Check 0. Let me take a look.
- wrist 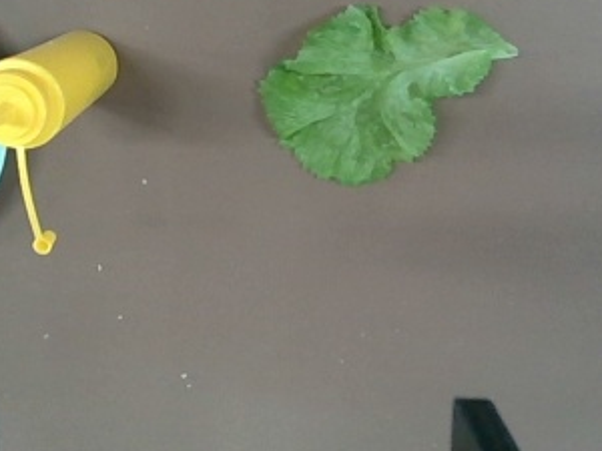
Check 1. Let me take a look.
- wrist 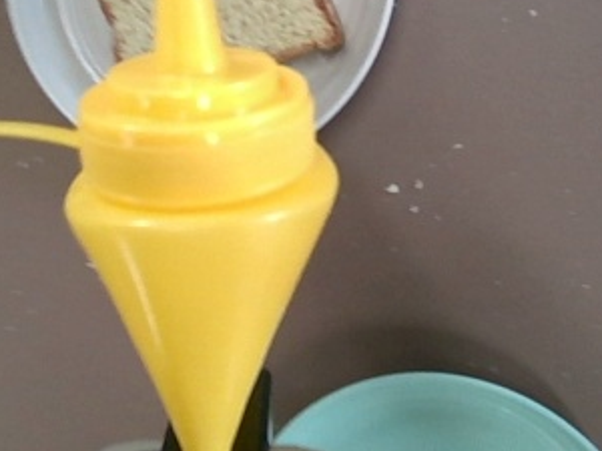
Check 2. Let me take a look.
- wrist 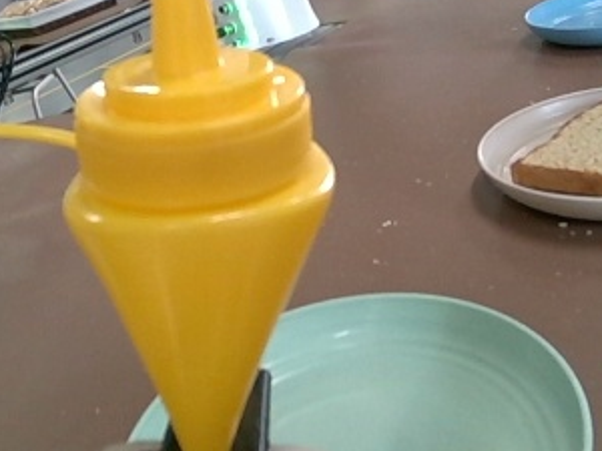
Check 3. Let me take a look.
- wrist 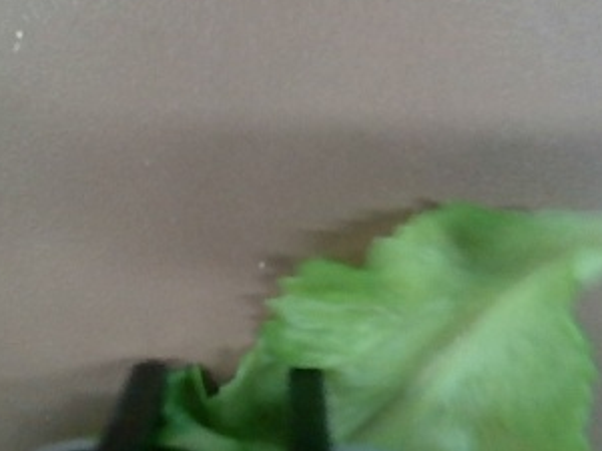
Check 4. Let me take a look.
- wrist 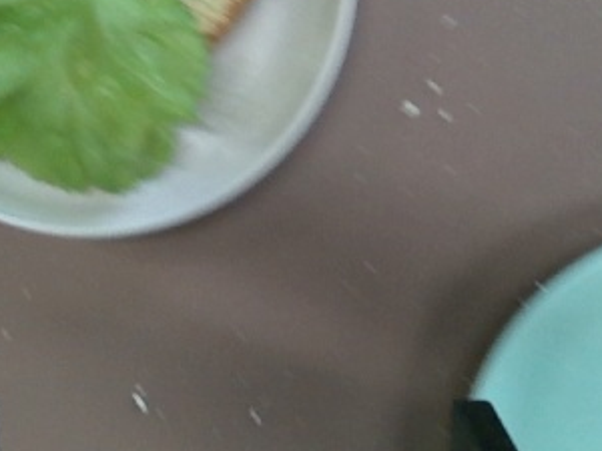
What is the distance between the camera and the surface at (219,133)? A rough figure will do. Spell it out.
twelve inches
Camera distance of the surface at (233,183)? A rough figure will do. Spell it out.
twelve inches
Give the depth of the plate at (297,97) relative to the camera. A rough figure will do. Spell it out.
twelve inches
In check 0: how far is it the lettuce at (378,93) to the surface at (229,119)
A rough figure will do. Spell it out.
four inches
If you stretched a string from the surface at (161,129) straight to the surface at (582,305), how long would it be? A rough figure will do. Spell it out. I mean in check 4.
seven inches
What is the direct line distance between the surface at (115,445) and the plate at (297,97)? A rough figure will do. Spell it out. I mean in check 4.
seven inches
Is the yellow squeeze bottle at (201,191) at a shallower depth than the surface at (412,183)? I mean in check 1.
yep
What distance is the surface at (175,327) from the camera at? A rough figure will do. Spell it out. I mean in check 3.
six inches
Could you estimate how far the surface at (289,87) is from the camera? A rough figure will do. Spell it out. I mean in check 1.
five inches
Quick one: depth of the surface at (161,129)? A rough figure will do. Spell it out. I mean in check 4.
eleven inches
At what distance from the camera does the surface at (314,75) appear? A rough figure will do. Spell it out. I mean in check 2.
thirty-seven inches
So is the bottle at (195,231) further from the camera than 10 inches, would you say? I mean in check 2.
nope
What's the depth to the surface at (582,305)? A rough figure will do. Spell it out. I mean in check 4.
thirteen inches
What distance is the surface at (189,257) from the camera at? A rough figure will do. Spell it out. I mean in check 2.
four inches
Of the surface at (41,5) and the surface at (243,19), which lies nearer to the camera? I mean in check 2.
the surface at (243,19)
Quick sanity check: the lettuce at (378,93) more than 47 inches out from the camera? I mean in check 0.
nope
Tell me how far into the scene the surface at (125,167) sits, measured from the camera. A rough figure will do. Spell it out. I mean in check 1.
four inches
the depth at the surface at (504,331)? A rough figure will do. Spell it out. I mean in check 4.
thirteen inches
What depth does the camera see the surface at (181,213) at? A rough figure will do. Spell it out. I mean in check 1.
four inches
